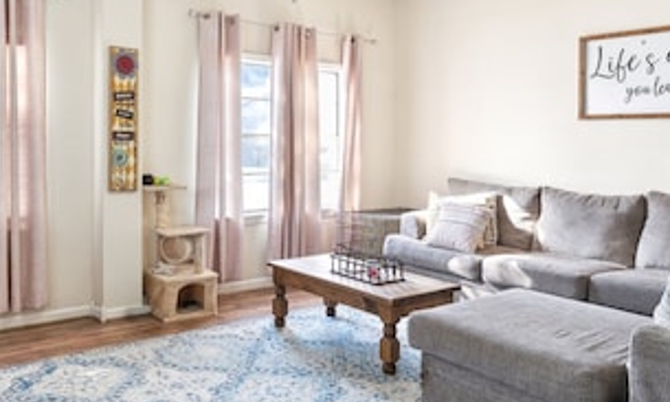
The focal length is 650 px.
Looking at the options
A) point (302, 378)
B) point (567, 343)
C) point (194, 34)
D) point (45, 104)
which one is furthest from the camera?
point (194, 34)

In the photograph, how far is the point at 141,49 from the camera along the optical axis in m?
4.37

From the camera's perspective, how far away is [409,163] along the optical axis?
6232 millimetres

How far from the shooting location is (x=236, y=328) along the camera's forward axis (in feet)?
13.5

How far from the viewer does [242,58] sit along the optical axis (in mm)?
5043

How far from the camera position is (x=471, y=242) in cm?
466

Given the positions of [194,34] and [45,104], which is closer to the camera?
[45,104]

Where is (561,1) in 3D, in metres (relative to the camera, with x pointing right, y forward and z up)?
(1.64, 5.10, 1.49)

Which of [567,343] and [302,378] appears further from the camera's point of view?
[302,378]

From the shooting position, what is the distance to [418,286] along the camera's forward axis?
3.59 meters

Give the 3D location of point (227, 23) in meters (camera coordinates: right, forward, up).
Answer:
(-0.83, 4.83, 1.35)

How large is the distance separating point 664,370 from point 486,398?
738 mm

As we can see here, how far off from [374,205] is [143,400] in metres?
3.62

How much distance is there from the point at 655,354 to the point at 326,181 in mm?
3884

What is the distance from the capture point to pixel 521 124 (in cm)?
538

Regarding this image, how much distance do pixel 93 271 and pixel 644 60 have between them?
158 inches

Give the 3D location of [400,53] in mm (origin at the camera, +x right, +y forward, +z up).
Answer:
(579, 6198, 1382)

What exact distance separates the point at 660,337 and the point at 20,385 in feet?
8.85

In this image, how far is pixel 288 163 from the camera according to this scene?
529 cm

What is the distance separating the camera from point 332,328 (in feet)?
13.6

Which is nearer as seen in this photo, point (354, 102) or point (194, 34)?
point (194, 34)

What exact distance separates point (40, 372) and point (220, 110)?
2360mm

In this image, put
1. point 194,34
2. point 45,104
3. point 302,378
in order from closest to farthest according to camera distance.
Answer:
1. point 302,378
2. point 45,104
3. point 194,34
